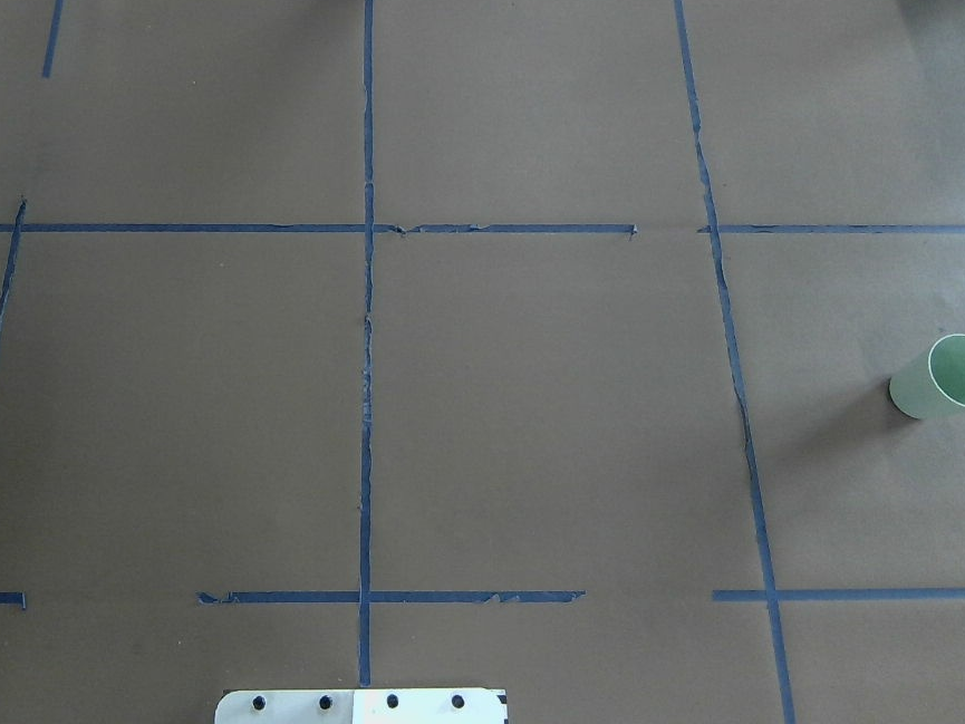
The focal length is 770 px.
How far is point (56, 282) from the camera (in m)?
0.867
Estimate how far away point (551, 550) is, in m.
0.773
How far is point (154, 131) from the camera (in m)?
0.939
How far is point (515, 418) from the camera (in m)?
0.819
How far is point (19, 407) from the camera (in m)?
0.821
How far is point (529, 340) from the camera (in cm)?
85.3
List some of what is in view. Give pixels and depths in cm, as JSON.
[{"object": "green plastic cup", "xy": [961, 373], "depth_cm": 80.2}]
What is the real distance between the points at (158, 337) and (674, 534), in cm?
57.9
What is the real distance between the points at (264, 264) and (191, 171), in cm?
15.4
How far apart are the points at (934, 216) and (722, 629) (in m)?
0.545
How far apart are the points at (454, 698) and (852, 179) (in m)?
0.750
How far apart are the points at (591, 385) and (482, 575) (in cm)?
23.1
